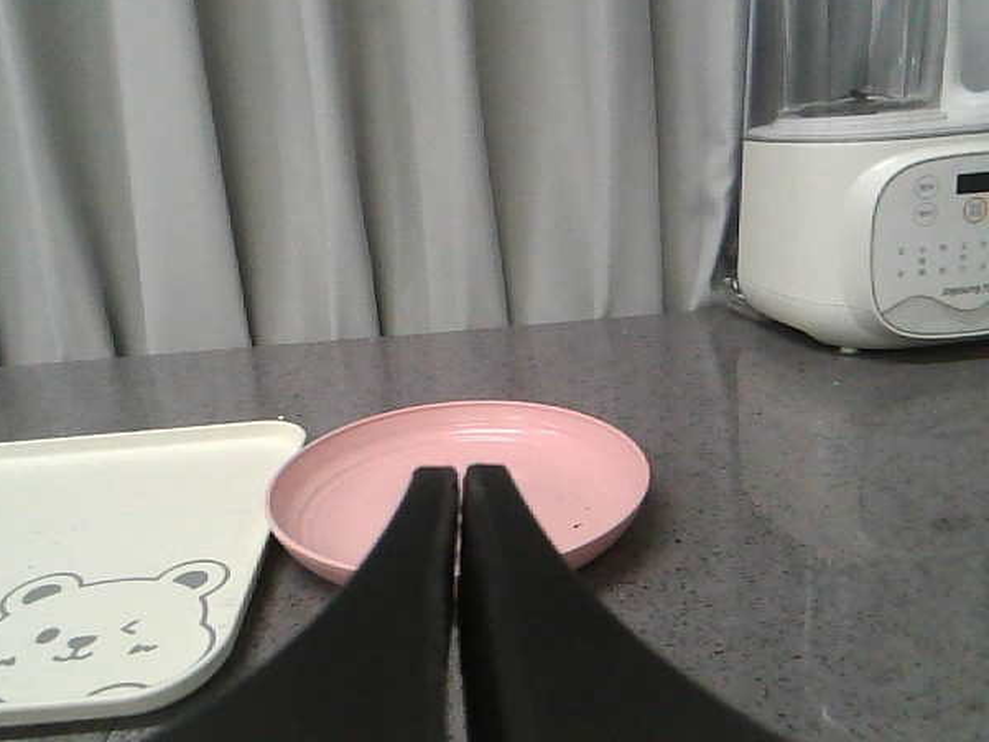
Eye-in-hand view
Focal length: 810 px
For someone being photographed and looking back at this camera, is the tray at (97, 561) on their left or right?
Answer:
right
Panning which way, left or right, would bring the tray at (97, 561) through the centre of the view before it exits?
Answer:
left
